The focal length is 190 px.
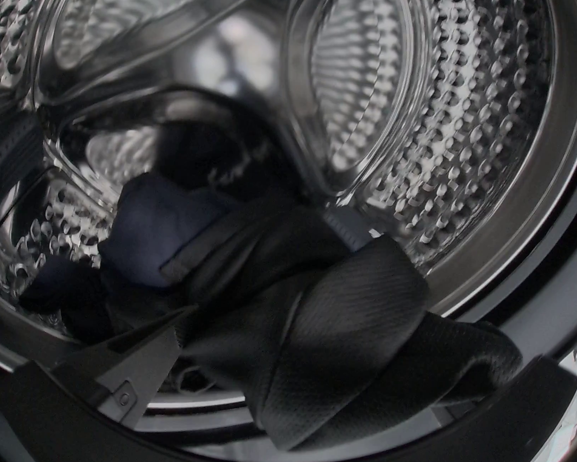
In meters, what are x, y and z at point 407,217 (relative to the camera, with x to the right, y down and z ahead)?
(0.168, -0.017, 0.235)

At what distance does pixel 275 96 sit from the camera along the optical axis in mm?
157

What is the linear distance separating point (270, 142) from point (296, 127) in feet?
0.113

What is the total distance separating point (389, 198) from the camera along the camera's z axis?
0.258 meters

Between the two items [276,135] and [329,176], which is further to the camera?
[329,176]

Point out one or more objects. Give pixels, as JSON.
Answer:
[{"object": "black garment", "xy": [348, 335]}, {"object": "dark blue garment", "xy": [154, 228]}]

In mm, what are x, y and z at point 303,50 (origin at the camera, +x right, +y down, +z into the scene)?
(16, -165, 124)

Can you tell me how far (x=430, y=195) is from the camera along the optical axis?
0.205 meters

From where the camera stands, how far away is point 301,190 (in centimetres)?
27.4

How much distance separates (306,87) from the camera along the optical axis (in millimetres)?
155

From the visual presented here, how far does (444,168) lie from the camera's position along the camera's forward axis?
7.32 inches

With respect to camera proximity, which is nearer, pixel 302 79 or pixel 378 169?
pixel 302 79

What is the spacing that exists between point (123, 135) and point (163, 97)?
0.070 metres

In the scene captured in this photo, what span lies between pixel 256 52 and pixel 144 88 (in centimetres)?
11.2

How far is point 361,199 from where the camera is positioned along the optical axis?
11.83 inches

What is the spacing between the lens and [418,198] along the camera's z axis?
0.220m

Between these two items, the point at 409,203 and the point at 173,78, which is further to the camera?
the point at 409,203

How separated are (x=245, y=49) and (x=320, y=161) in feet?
0.543
